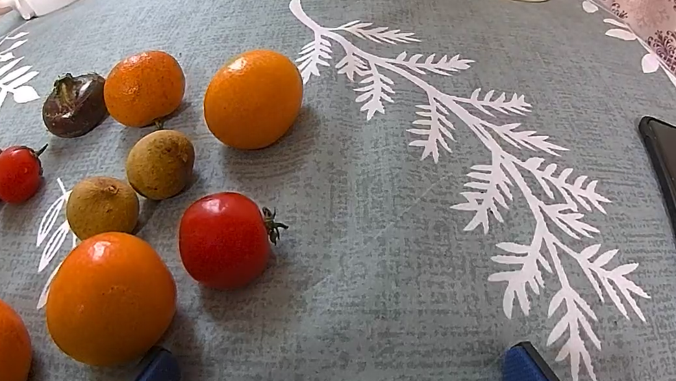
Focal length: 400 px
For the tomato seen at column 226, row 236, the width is 2.9 cm.
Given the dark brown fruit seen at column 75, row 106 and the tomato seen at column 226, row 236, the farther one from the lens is the dark brown fruit.
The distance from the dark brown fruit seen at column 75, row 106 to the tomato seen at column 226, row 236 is 13.1 cm.
